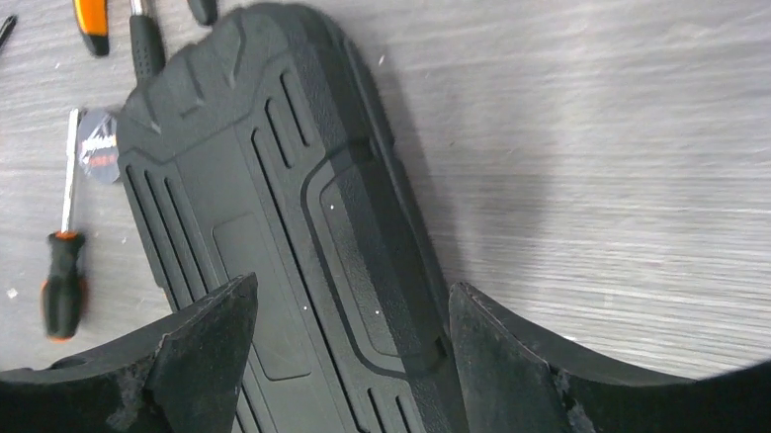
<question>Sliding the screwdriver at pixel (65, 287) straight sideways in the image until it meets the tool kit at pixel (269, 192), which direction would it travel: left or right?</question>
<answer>Right.</answer>
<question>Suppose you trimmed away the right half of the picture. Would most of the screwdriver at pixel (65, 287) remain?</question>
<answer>Yes.</answer>
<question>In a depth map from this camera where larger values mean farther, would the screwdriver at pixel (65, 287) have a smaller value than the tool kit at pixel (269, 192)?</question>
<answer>No.</answer>
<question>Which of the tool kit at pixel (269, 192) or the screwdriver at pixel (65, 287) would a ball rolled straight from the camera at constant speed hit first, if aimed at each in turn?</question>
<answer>The tool kit.</answer>
